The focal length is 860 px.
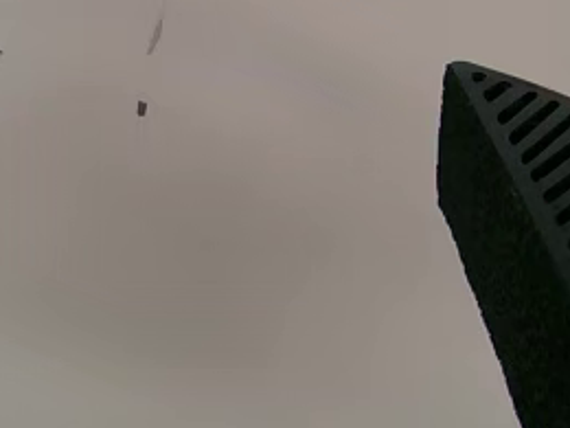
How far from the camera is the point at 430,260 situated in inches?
13.92

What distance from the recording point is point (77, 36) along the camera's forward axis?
1.088ft

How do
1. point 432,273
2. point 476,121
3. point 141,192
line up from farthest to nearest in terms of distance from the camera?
1. point 432,273
2. point 141,192
3. point 476,121

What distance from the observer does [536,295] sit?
0.313 feet

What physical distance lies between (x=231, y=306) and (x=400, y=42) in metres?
0.156

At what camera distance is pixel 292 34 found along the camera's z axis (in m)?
0.372

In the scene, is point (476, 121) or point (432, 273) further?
point (432, 273)

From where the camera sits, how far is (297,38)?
37.3 cm

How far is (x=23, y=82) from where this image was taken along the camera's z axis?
315 millimetres

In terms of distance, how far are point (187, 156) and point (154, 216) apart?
0.029 metres

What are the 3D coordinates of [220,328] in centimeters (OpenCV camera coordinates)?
(-2.3, 3.9, 30.9)

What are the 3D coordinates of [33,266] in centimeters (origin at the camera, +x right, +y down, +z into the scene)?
(-8.4, 1.7, 29.2)

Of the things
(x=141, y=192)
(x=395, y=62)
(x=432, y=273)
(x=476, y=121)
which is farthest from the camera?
(x=395, y=62)

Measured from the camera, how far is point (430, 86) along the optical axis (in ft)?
1.282

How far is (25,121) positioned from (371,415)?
163 millimetres

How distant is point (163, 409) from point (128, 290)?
4.1cm

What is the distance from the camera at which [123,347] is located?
294mm

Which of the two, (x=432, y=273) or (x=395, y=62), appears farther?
(x=395, y=62)

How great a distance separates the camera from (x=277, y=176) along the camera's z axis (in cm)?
34.1

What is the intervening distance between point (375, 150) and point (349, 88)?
31 millimetres

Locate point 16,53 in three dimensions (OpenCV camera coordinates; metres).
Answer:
(-0.102, -0.061, 0.319)

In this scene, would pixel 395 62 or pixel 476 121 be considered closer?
pixel 476 121
